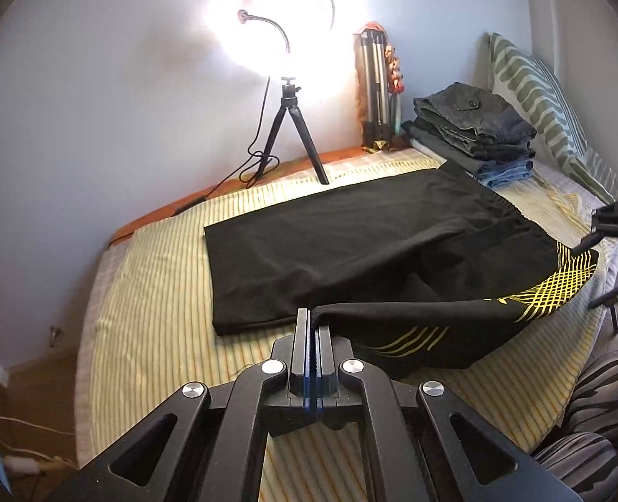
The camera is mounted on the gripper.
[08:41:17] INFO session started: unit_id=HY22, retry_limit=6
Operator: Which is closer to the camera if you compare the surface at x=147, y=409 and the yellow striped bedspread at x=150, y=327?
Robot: Of the surface at x=147, y=409 and the yellow striped bedspread at x=150, y=327, nearest the camera position is the surface at x=147, y=409.
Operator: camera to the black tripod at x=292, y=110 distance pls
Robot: In camera coordinates, the black tripod at x=292, y=110 has a depth of 15.9 inches.
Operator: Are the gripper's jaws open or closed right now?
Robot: Closed, or nearly so
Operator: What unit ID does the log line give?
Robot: HY22
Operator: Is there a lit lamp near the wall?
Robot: Yes, it's glowing brightly
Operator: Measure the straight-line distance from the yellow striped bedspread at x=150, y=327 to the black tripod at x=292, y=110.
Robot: A string stretched from the yellow striped bedspread at x=150, y=327 to the black tripod at x=292, y=110 would measure 15.7 inches.
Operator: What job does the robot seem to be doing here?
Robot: Folding clothes
